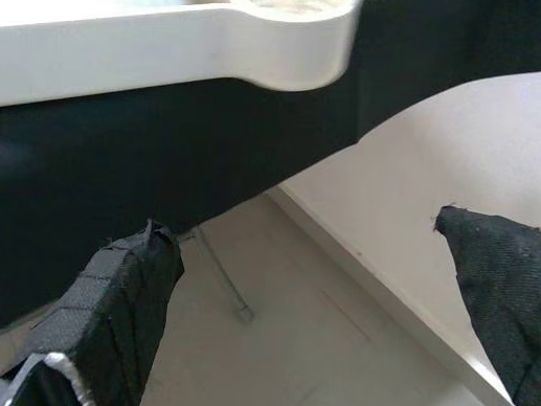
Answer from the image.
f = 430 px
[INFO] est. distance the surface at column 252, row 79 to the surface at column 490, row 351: 175 millimeters
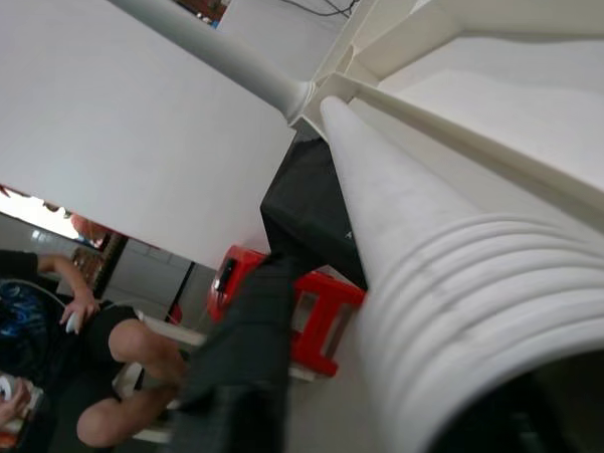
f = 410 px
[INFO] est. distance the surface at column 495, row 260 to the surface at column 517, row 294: 11 millimeters
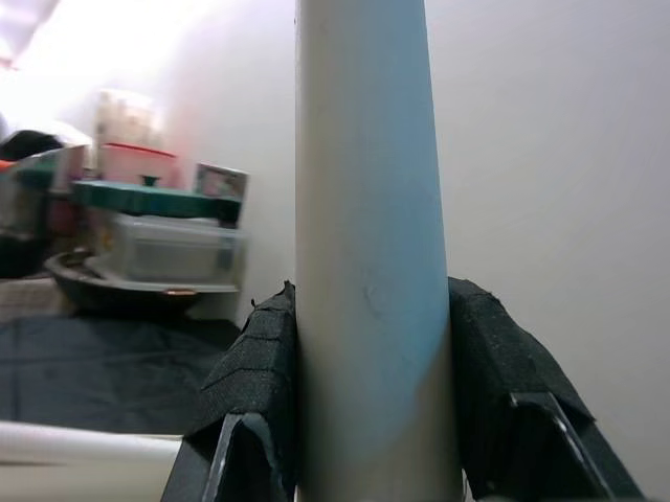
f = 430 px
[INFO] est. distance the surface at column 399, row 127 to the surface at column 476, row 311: 37 millimeters
